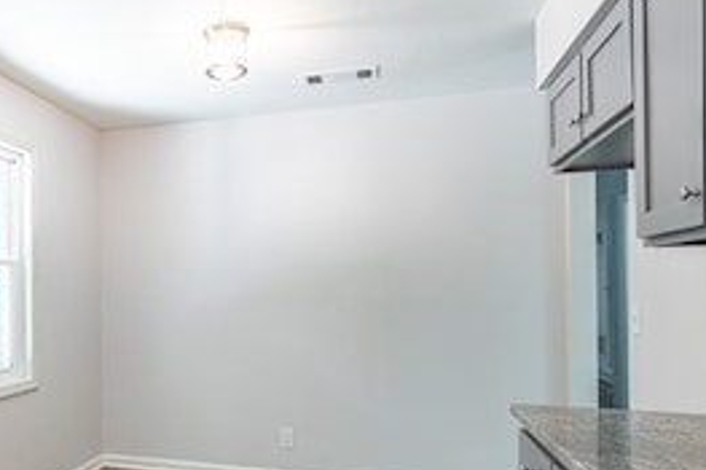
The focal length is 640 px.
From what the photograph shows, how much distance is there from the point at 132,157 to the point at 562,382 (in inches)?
119

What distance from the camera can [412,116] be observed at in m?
4.22

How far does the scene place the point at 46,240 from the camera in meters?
3.67

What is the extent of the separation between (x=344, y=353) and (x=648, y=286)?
1988 millimetres

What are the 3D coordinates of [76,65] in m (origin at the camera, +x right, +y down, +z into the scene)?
(-1.46, -0.89, 3.16)

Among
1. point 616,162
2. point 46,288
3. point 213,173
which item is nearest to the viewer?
point 616,162

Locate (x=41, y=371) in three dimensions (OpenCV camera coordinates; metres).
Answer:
(-1.90, 0.83, 3.51)

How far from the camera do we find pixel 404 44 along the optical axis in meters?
3.33

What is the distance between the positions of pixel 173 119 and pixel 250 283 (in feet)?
4.07

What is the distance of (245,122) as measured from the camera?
14.2ft

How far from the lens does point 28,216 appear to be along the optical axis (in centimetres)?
349

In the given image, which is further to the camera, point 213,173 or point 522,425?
point 213,173

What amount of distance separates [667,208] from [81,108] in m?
3.33

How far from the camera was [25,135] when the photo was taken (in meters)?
3.43

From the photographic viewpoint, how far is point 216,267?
14.1ft

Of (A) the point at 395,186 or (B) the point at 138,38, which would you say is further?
(A) the point at 395,186

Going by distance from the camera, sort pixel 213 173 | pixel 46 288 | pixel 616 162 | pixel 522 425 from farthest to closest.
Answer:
pixel 213 173 → pixel 46 288 → pixel 616 162 → pixel 522 425

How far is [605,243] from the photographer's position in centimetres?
444

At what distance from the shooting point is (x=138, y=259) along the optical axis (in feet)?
14.2

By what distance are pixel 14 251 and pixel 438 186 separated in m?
2.59

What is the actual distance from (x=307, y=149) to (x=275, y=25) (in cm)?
138

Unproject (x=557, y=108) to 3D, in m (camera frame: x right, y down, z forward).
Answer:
(0.74, -0.48, 2.88)

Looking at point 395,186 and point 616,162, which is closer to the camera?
point 616,162
